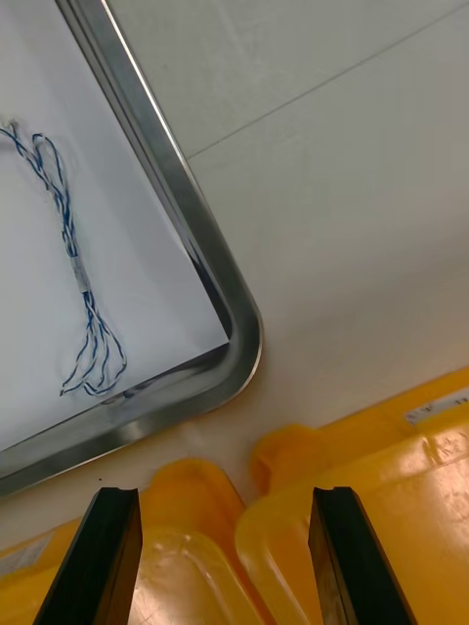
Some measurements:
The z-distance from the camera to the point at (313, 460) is 17.7 cm.
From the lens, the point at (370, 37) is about 18.2 cm away.
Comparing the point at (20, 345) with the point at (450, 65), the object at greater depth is the point at (20, 345).
